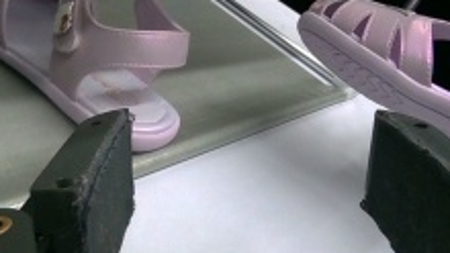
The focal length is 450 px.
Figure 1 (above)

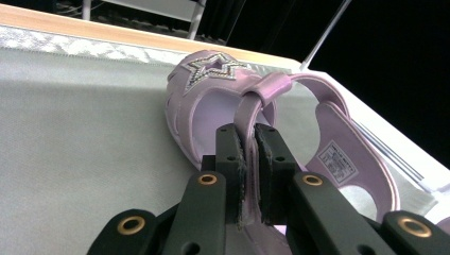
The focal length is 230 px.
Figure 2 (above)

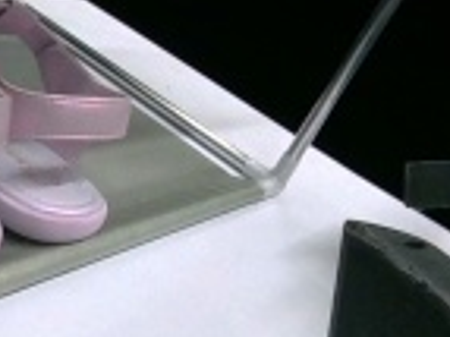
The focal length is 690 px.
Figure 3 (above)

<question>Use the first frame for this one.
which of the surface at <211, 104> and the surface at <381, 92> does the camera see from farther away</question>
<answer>The surface at <211, 104>.</answer>
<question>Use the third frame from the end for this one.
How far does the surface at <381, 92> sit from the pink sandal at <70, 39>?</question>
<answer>Roughly 0.158 m.</answer>
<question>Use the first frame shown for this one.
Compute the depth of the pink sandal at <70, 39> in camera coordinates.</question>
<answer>Roughly 0.200 m.</answer>
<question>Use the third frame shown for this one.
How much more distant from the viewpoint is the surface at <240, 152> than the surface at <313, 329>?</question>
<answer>Roughly 0.134 m.</answer>
